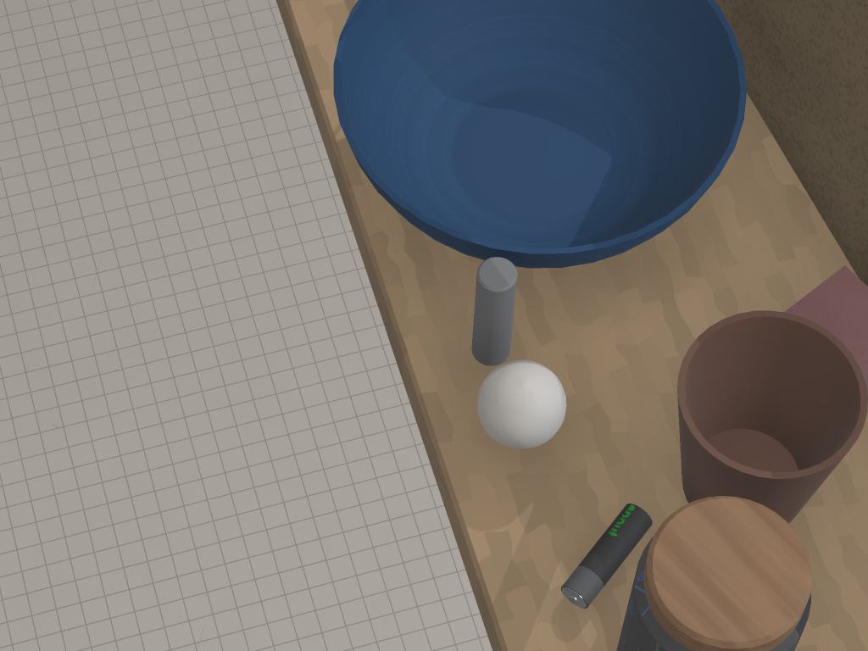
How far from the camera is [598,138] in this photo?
42.05 inches

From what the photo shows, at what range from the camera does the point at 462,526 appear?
0.971 metres

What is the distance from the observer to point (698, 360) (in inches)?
36.49

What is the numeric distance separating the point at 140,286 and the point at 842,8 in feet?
3.261

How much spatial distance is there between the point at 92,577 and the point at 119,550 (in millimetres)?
30

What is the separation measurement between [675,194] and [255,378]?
82.9 centimetres

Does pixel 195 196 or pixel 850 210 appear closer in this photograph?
pixel 850 210

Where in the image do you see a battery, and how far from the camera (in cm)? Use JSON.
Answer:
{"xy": [606, 556], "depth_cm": 94.8}

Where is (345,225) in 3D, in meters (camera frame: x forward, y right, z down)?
(1.878, -0.076, -0.085)

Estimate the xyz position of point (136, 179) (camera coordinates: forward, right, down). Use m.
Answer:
(1.898, -0.258, -0.127)

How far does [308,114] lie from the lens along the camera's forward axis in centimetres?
193.5

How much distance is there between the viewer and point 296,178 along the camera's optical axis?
1.901 meters

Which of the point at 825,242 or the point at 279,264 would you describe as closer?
the point at 825,242

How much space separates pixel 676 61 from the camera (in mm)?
1056

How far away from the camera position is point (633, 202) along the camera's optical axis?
1042mm

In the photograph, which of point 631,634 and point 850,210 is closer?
point 631,634

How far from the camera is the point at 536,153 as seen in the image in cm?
106.3

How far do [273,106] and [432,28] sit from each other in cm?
88.3

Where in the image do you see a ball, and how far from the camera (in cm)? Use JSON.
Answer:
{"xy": [521, 404], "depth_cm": 95.7}
